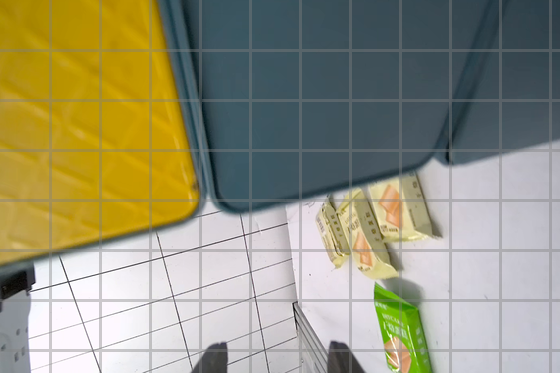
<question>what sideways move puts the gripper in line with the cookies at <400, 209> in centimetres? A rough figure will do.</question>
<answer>right 9 cm</answer>
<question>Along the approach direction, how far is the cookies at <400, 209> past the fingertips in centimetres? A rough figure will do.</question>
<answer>12 cm</answer>
